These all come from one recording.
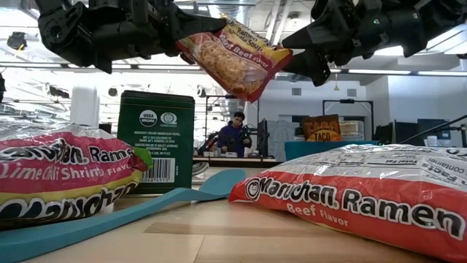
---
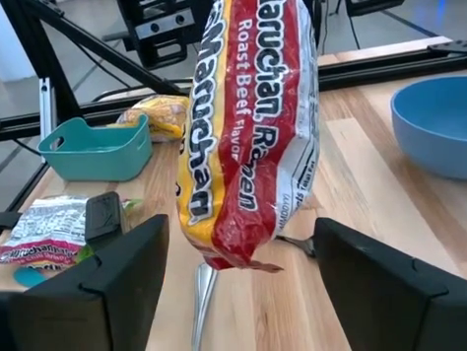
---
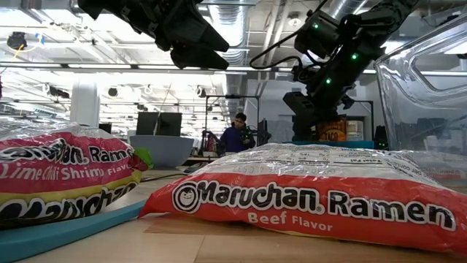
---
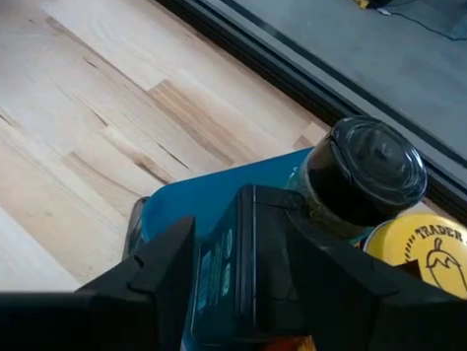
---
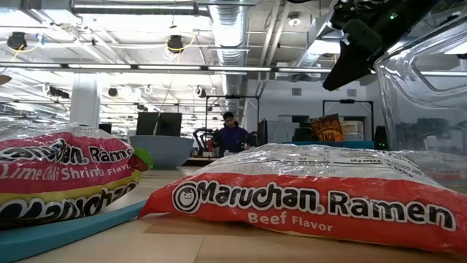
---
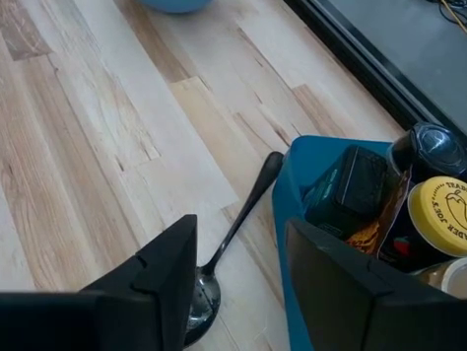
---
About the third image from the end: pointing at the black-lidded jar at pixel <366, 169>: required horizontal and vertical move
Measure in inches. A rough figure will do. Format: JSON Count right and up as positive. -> {"right_in": 2, "up_in": 1}
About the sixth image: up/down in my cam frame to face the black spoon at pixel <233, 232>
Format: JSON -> {"estimate": "down"}
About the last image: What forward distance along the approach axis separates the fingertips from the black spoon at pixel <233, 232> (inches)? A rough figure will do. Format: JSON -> {"estimate_in": 6}
